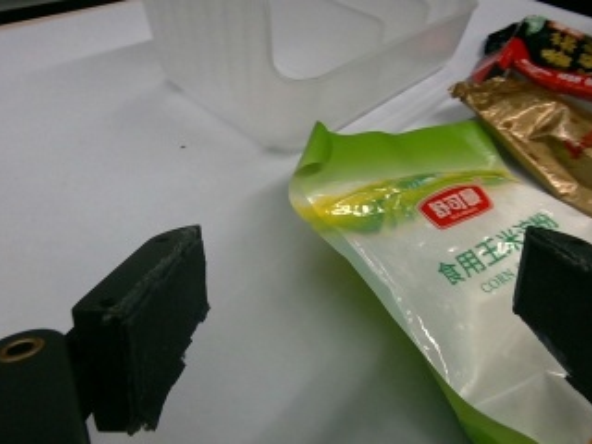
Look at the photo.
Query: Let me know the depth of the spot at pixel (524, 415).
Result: 5.0 inches
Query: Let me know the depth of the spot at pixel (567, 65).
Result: 11.4 inches
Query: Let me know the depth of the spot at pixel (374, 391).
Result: 5.8 inches
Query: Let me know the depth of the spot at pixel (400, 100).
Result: 10.9 inches
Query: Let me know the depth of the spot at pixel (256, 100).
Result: 9.0 inches
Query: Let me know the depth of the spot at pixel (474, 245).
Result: 6.3 inches
